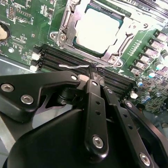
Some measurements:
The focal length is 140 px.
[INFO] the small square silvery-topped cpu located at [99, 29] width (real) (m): 0.05
